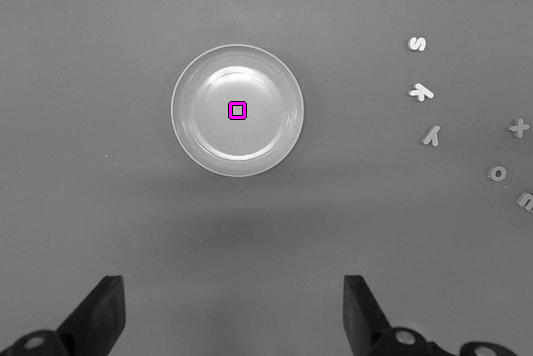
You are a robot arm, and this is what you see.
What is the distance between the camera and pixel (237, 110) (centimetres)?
In this image, the depth of pixel (237, 110) is roughly 57.1 cm.
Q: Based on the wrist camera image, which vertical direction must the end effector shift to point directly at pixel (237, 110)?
For the fingers to point right at pixel (237, 110), the wrist-cam view says move up.
